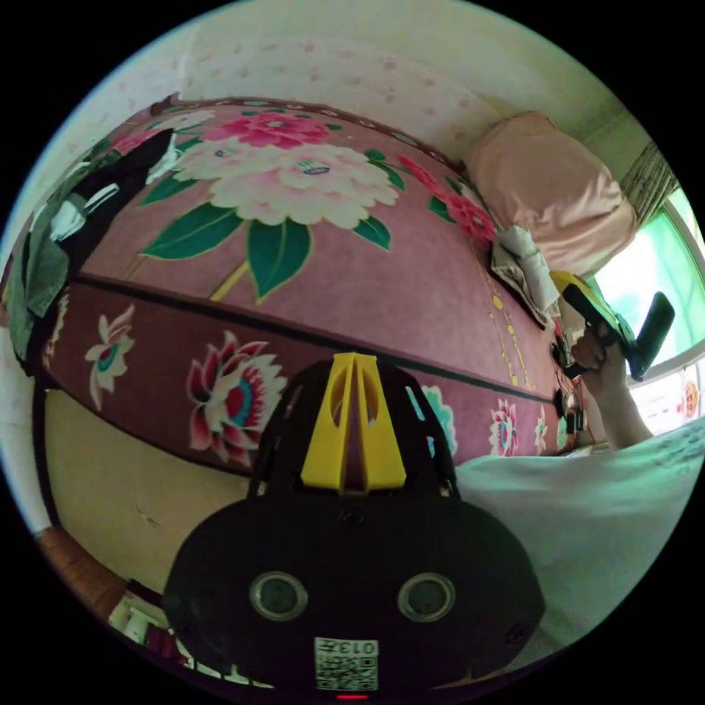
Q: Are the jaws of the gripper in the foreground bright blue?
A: No, the jaws of the gripper in the foreground are yellow.
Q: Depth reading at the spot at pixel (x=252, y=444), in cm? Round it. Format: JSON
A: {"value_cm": 25}
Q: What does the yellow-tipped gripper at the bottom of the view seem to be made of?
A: Plastic
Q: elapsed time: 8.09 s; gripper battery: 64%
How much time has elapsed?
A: 8.09 s
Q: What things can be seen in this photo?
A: A bed with a floral cover, a pile of dark clothes, a pink satiny bundle, a window with a curtain, a person's hand holding a second device, and a gripper.
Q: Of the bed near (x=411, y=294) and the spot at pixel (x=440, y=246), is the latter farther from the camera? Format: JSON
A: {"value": true}
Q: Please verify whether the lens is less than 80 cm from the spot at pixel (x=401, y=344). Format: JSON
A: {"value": true}
